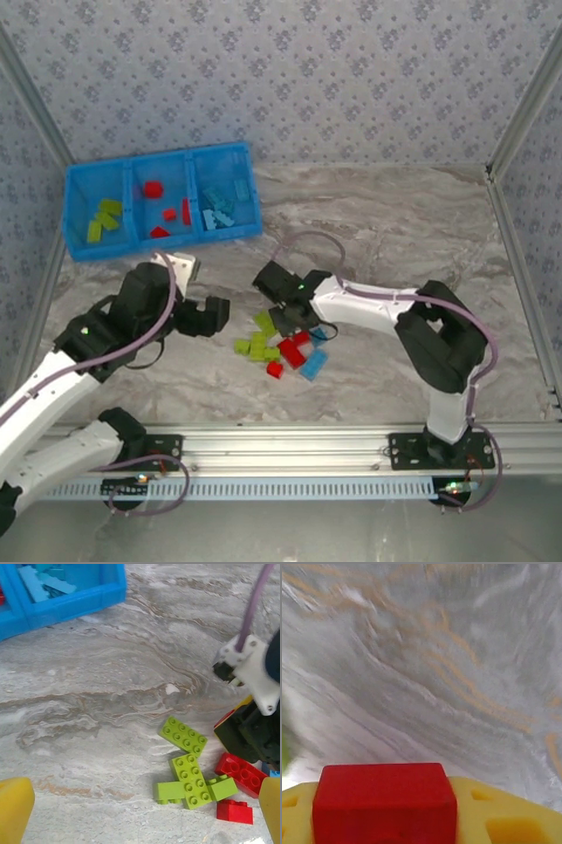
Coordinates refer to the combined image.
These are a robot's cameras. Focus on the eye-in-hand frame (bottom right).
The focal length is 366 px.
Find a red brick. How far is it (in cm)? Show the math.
Pixel: (385, 823)
Endpoints: (312, 824), (456, 824)
Apparent size = 456 - 312 = 144 px
Real size ≈ 2.8 cm
Distance from the camera = focal length * real size / apparent size = 366 * 2.8 / 144 = 7.1 cm
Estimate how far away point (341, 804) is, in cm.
7.1
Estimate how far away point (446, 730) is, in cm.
11.8
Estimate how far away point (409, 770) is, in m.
0.084
